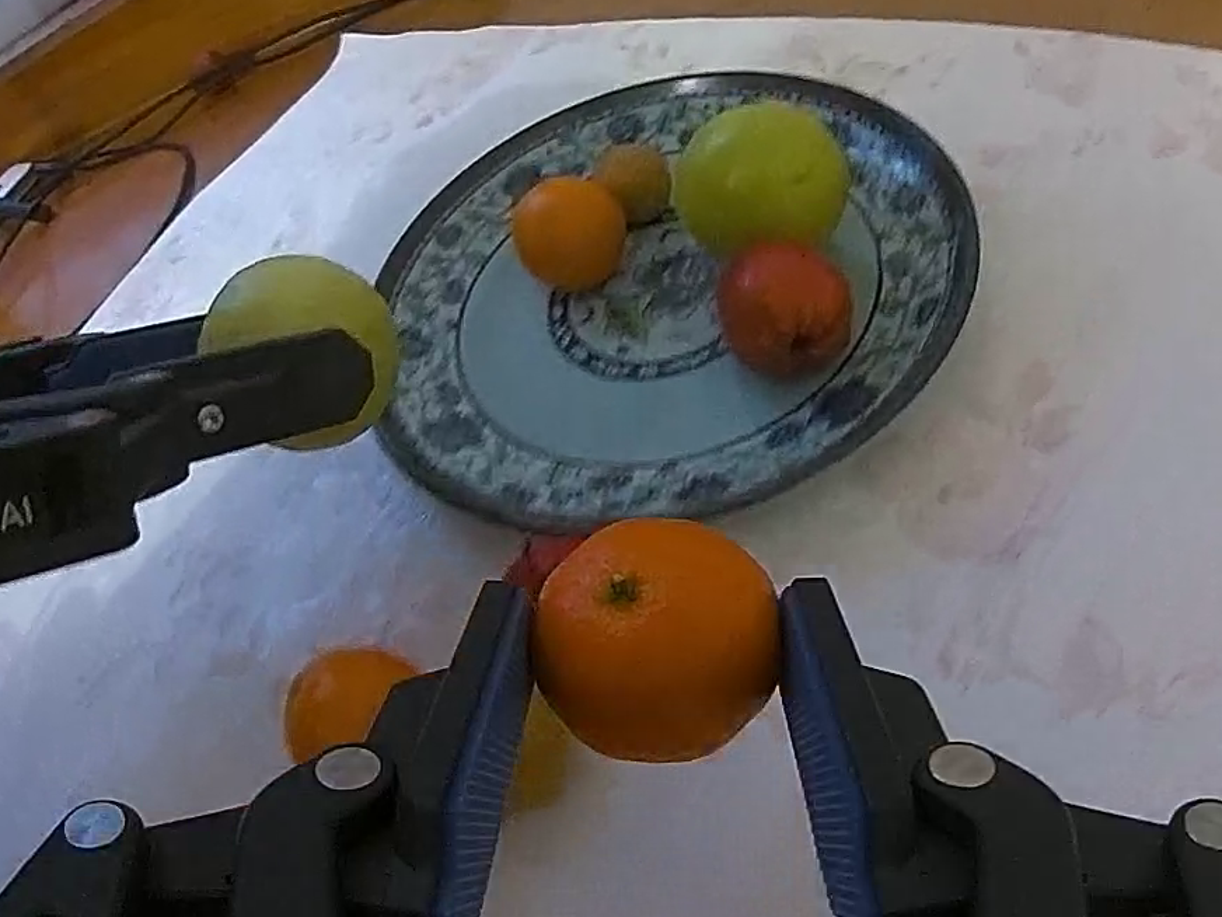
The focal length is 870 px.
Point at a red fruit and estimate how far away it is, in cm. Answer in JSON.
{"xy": [786, 304], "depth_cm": 19.3}
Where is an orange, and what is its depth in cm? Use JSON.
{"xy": [655, 627], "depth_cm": 10.6}
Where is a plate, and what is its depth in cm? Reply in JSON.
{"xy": [537, 405], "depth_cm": 22.7}
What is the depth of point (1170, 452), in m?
0.17
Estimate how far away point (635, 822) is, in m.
0.16
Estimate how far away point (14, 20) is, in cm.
55.5
